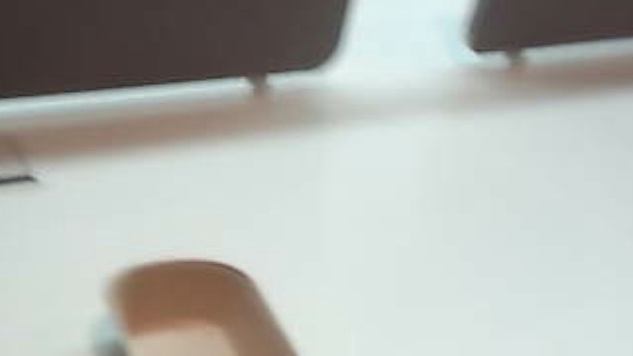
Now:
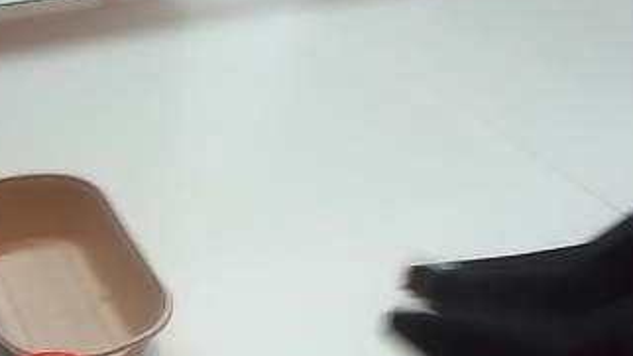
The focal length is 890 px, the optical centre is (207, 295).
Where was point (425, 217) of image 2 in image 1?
[573, 325]
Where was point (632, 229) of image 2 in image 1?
moved
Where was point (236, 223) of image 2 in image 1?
[379, 318]
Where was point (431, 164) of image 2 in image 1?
[578, 272]
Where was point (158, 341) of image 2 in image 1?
out of view
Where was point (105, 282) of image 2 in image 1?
out of view
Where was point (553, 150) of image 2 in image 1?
out of view
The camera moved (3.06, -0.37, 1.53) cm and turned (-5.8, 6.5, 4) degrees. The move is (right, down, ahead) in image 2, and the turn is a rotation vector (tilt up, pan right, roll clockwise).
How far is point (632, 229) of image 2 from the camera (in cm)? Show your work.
Match in image 1: it moved, so can't triangulate
Estimated depth ≈ 30.1 cm
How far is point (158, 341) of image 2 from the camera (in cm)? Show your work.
Match in image 1: out of view, so can't triangulate
Estimated depth ≈ 59.7 cm
